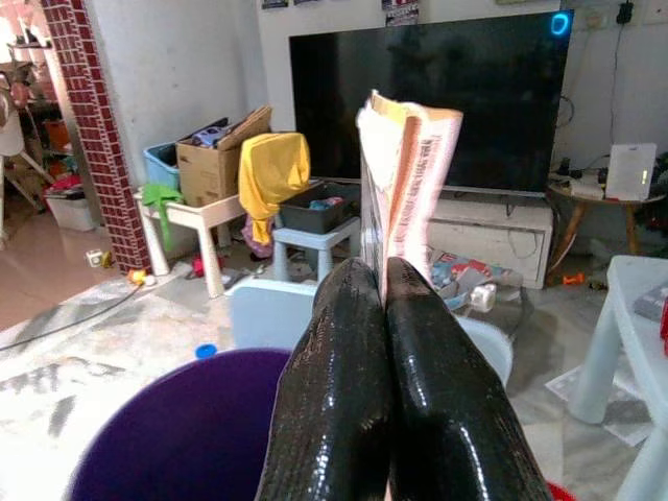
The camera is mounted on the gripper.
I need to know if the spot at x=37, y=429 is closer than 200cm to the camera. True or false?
True
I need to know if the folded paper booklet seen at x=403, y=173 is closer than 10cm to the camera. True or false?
True
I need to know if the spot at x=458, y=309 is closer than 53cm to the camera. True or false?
False
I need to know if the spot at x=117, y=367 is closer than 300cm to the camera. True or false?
True
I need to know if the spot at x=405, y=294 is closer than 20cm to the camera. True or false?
True
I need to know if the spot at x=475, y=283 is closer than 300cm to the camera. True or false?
True
